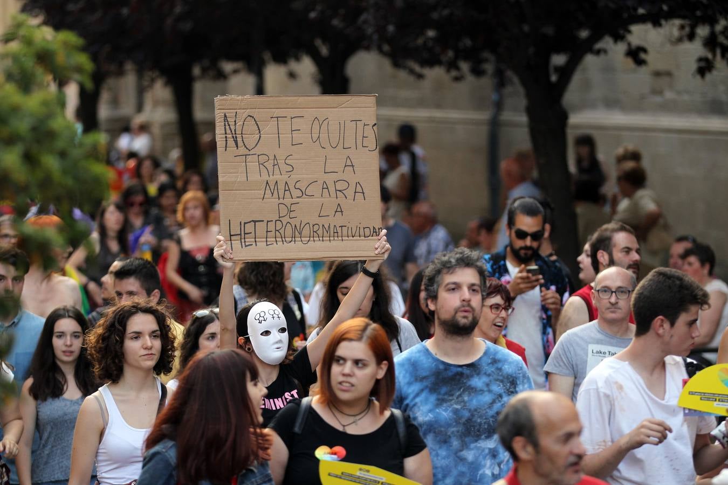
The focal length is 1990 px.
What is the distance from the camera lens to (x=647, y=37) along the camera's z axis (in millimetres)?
25678

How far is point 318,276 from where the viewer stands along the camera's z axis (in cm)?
1608

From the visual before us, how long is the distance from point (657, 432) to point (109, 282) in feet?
17.3

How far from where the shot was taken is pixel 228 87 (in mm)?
51730

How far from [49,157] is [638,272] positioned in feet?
28.3

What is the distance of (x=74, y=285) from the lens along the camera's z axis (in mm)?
13026

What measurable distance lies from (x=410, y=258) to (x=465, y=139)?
1737cm

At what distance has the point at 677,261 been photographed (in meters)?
15.0

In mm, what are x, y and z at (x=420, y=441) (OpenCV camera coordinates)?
(210, 740, 7425)

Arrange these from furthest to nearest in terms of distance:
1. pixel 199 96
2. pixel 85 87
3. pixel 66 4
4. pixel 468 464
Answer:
1. pixel 199 96
2. pixel 66 4
3. pixel 468 464
4. pixel 85 87

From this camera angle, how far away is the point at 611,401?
310 inches

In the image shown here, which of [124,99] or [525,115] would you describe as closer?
[525,115]

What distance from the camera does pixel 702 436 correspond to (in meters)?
8.41

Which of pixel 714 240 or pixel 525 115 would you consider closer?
pixel 714 240

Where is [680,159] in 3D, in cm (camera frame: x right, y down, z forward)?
(407, -106, 2564)

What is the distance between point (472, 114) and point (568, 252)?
1682cm

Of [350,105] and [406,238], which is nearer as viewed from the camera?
[350,105]

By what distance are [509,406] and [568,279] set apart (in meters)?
6.23

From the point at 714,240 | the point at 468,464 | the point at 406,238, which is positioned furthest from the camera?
the point at 714,240

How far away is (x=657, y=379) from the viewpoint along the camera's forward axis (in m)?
8.04

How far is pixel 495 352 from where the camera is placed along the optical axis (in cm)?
811

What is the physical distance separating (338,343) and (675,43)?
12.9 m

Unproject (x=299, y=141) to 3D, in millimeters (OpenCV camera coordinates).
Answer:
(-310, -480, 9507)
